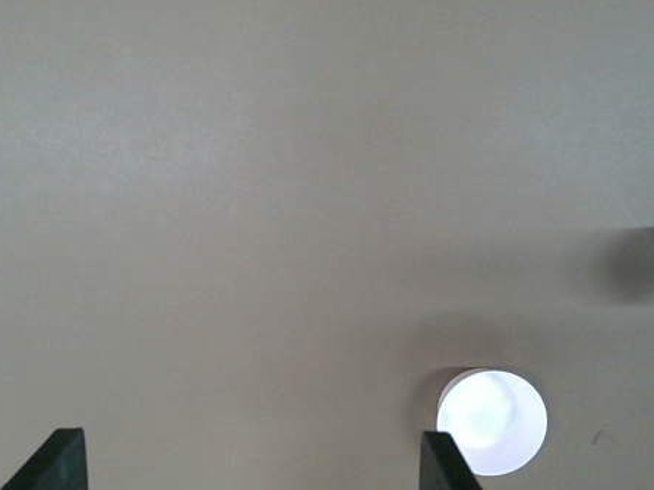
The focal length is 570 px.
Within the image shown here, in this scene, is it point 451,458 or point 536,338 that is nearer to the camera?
point 451,458

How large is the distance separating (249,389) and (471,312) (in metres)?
0.27

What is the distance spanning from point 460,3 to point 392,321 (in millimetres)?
355

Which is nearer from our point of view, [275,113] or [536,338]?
[275,113]

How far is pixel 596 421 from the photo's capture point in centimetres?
67.9

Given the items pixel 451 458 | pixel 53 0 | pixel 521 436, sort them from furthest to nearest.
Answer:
pixel 521 436 → pixel 53 0 → pixel 451 458

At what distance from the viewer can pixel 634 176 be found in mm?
649

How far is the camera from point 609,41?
0.63 metres

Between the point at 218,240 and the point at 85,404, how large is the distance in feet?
0.83

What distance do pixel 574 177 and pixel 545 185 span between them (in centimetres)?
3.3

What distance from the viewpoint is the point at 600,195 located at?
2.132ft

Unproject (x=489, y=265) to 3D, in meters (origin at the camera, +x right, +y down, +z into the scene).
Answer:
(0.182, 0.023, 0.653)

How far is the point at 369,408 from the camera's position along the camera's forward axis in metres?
0.67

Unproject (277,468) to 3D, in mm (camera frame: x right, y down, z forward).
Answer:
(-60, 267, 669)

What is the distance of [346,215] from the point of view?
2.102 ft

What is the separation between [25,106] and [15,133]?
0.03m

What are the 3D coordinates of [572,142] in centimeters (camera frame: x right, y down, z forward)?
(27.0, -11.3, 64.2)

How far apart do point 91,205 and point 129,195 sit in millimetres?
46

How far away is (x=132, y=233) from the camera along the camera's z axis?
632mm

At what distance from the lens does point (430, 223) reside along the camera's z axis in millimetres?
645

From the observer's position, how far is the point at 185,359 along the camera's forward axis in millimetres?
650

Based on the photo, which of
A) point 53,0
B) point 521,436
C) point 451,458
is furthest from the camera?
point 521,436
